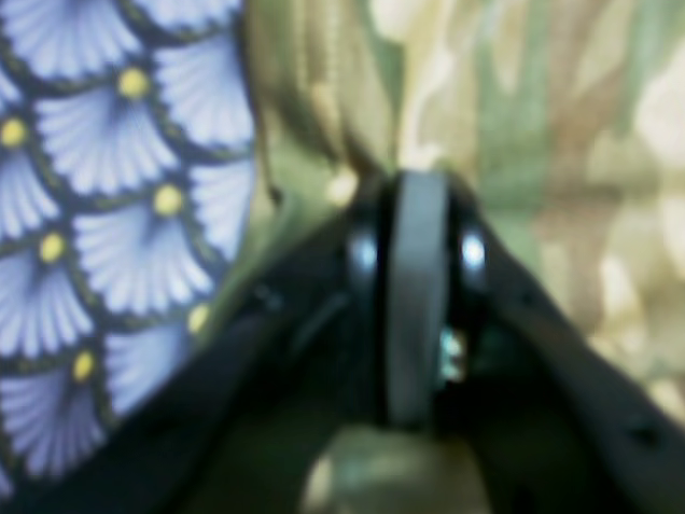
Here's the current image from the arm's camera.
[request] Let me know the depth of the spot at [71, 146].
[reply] Approx. 13.3 centimeters
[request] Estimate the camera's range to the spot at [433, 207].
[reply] Approx. 10.1 centimeters
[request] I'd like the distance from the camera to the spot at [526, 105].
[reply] Approx. 11.0 centimeters
